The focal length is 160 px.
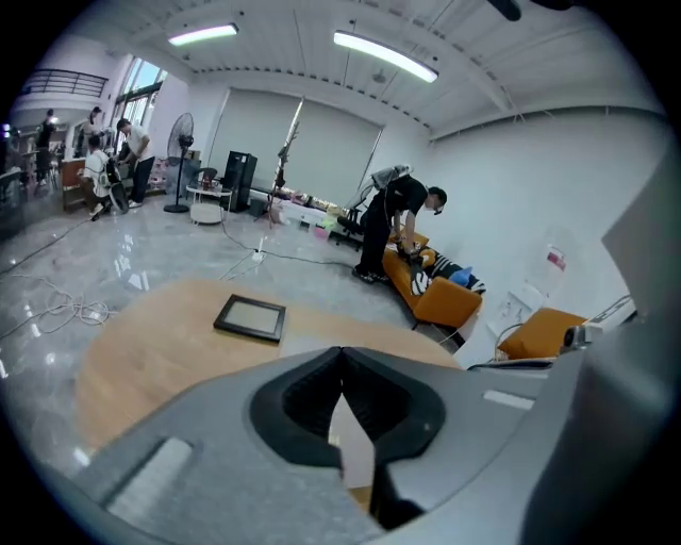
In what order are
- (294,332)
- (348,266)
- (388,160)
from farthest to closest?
1. (388,160)
2. (348,266)
3. (294,332)

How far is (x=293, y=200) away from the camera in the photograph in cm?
294.8

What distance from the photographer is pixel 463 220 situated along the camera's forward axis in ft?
5.34

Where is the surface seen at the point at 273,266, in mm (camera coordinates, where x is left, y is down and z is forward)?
(569, -30, 1415)

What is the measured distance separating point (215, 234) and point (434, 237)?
2839mm

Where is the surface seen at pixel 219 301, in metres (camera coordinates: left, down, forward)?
(0.287, 0.079, 0.340)

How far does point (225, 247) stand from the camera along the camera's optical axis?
54.31 inches

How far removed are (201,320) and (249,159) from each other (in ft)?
9.47

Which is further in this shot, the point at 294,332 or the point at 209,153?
the point at 209,153

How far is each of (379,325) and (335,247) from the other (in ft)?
7.08

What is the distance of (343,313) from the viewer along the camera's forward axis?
1.20m

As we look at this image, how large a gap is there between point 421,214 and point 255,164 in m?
3.06

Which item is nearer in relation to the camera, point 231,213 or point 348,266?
point 348,266

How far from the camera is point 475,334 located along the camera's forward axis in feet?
3.65

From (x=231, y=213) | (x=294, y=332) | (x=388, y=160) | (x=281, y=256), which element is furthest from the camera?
(x=388, y=160)

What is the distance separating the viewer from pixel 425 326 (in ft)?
4.57

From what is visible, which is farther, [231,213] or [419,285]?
[231,213]

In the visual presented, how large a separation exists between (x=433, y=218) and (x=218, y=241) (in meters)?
2.86

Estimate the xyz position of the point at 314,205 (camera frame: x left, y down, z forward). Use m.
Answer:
(0.444, -1.339, 3.183)

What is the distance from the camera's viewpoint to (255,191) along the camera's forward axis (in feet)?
9.31

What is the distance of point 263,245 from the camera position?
1.72 m

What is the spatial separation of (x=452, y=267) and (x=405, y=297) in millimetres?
758

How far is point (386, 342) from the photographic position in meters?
0.43
